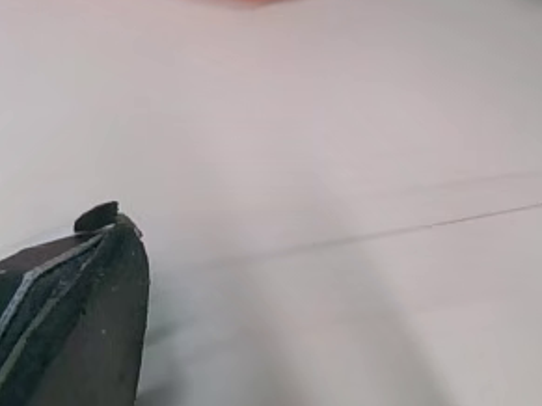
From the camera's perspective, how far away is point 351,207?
260 millimetres

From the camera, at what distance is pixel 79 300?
7.4cm

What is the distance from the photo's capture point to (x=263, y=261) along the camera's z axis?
0.24 m

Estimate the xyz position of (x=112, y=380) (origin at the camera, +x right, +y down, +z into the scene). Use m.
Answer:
(-0.017, 0.019, 0.082)

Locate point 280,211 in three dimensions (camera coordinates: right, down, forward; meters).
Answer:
(0.004, 0.002, 0.260)

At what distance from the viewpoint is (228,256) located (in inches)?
9.61

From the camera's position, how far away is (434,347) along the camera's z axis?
21.2 cm

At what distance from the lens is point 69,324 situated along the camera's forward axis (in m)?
0.07

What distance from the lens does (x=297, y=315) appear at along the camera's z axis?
22.5 cm

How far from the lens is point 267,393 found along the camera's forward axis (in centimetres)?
20.4

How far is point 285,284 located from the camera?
23.4 cm
